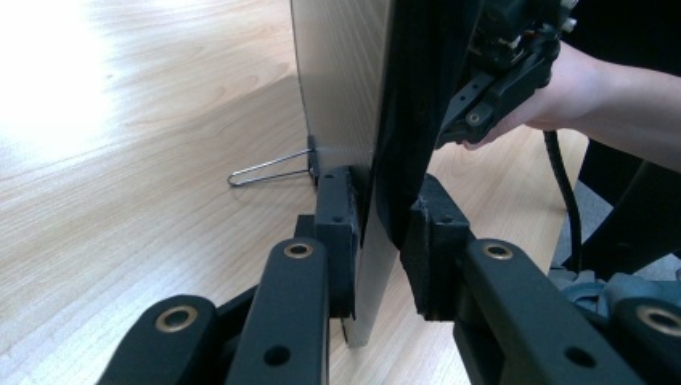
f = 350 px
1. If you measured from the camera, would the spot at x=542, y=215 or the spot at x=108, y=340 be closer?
spot at x=108, y=340
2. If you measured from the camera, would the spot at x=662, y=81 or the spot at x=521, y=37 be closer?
spot at x=521, y=37
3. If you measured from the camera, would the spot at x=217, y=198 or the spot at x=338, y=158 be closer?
spot at x=338, y=158
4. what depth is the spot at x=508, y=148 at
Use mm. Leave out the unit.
439
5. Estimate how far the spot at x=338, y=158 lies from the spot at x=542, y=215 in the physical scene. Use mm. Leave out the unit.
315
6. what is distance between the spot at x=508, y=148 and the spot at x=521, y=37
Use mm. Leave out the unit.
275
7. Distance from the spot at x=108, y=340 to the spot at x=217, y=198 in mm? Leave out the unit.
114
